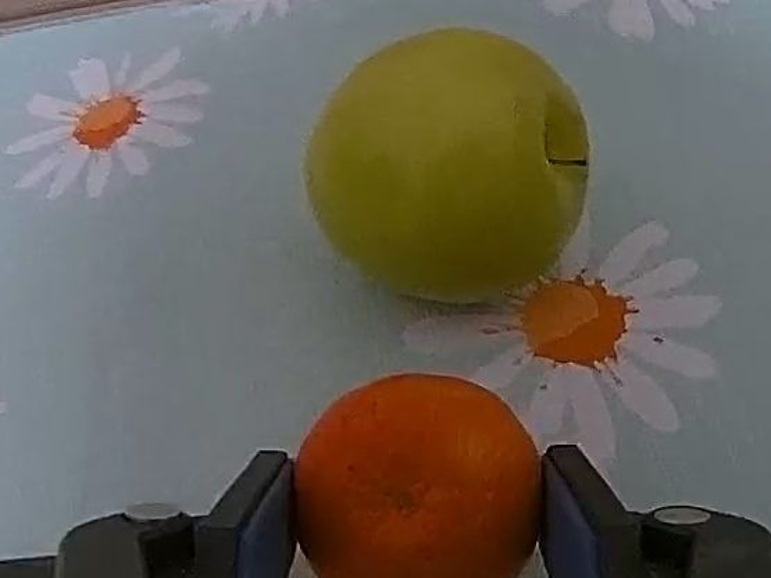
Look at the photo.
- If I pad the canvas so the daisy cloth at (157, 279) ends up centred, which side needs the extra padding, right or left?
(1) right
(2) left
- 2
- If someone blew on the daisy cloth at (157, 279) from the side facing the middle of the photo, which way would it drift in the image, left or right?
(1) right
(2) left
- 2
